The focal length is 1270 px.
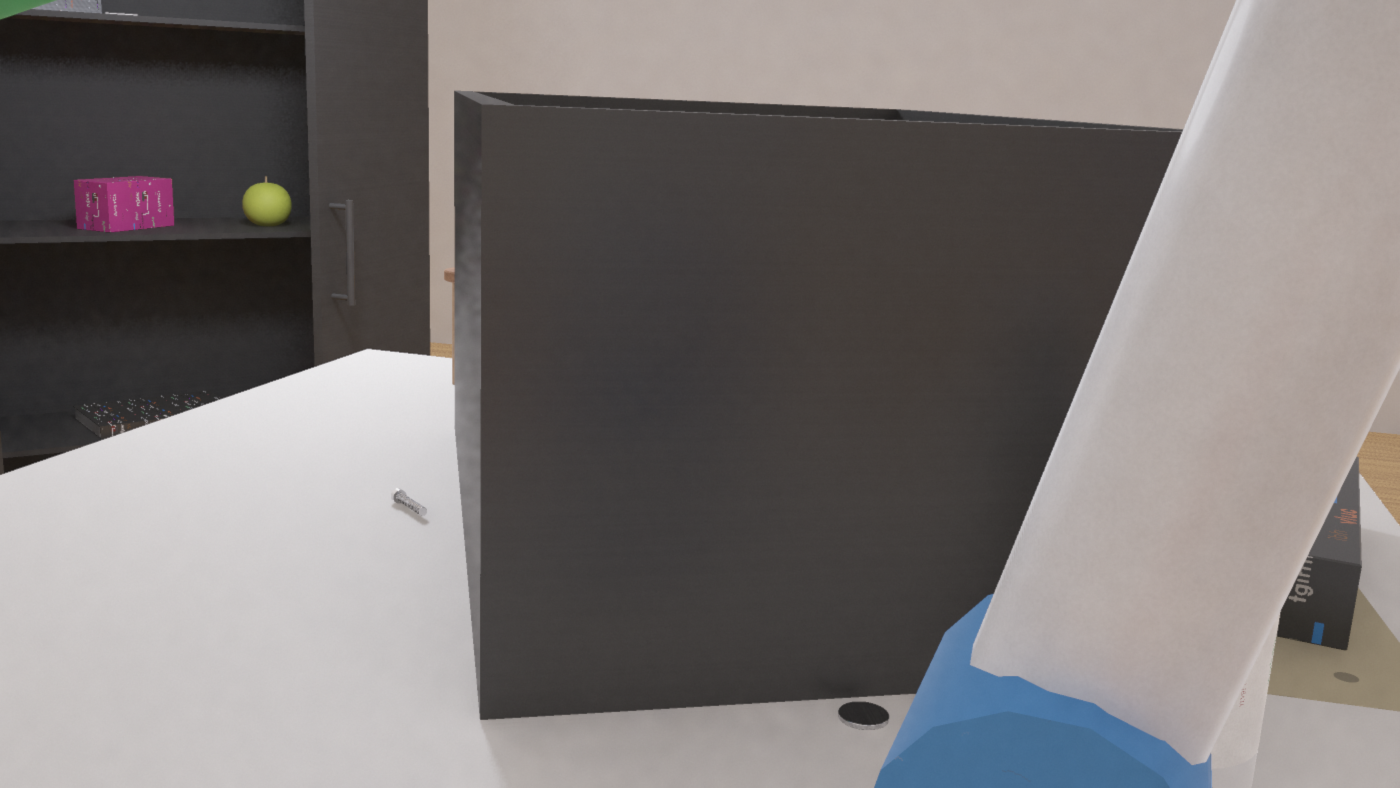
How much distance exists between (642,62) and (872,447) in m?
3.593

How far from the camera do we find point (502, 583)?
0.454m

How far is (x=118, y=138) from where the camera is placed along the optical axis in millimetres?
2012

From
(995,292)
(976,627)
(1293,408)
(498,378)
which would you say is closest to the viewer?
(1293,408)

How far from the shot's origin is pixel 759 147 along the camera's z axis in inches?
17.16

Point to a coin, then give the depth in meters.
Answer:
[863,715], 0.478 meters

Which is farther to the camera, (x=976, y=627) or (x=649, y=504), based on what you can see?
(x=649, y=504)

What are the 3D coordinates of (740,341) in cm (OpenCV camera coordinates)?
(1.4, -1.9, 45.1)

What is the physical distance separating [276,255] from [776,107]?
5.118 feet

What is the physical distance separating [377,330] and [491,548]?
1.567 metres

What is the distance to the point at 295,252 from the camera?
2.194 m

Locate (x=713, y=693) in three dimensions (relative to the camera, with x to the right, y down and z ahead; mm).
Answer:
(5, 114, 482)

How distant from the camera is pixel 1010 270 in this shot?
466mm

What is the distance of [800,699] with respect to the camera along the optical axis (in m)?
0.491

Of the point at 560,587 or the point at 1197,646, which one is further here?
the point at 560,587

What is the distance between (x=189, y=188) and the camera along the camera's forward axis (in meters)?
2.083

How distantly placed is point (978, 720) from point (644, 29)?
12.664ft

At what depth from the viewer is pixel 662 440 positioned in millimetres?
454
